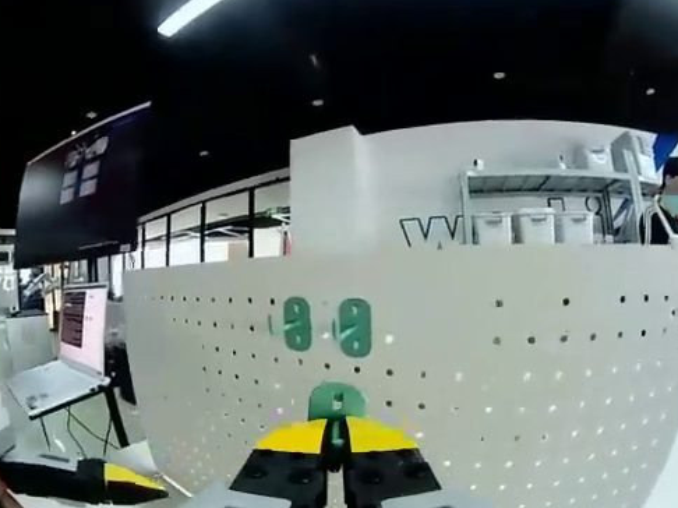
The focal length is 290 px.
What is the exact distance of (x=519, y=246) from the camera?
6.79 inches

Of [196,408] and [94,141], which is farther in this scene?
[94,141]

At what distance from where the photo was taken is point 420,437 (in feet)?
0.619

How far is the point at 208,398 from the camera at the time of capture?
11.11 inches

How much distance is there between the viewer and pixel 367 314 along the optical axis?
0.212 metres

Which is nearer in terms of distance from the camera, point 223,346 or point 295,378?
point 295,378

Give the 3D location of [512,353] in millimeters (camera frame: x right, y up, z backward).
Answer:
(120, -65, -169)

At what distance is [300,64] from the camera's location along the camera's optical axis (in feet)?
6.889

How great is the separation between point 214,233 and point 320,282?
456.9 cm

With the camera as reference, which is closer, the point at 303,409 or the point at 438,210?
the point at 303,409

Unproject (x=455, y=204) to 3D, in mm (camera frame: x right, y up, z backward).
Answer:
(1046, 460, -2495)

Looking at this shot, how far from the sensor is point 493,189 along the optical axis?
86.44 inches

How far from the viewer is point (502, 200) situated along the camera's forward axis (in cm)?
228.1

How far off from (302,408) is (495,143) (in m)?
2.842

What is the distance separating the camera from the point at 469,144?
8.038 feet

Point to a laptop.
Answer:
[78, 344]

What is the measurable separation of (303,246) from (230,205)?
192.2cm

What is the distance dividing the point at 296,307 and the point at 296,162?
2.998 m

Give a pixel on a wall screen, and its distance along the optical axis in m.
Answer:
[84,183], 0.502 m
